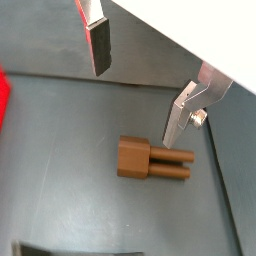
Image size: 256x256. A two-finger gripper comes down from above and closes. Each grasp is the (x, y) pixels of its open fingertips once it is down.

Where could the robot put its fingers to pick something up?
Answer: [[145, 191], [148, 136]]

